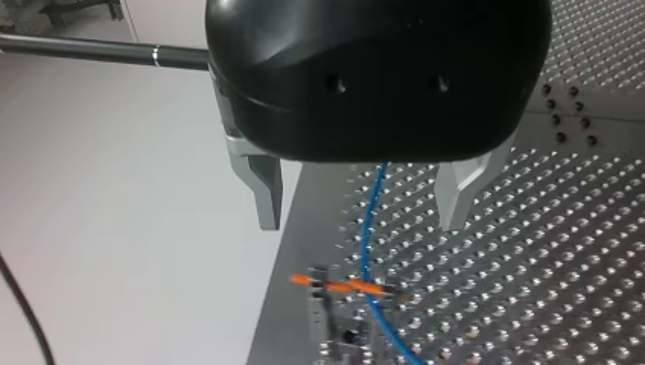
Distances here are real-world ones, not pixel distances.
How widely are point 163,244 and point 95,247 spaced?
170 millimetres

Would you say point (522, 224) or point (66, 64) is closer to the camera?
point (522, 224)

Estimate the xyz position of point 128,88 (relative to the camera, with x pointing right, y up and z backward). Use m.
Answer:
(-0.705, 0.382, -1.643)

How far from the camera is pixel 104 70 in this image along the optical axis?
1.729 meters

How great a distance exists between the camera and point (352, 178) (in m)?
0.439

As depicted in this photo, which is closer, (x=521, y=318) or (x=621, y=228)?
(x=521, y=318)

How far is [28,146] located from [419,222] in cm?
144.3

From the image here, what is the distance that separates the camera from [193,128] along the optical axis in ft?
4.828

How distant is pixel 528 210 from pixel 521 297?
0.093 meters

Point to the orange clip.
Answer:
[343, 288]

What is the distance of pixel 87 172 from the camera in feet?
4.366

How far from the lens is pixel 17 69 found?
5.734 feet

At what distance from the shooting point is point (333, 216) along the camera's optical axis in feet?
1.333

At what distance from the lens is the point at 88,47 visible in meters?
0.672

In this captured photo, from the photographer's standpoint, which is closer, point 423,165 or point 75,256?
point 423,165

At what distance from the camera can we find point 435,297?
13.73 inches

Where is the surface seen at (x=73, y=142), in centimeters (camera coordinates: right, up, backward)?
(-78.8, 17.0, -144.0)

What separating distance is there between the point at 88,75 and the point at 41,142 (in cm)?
38.2
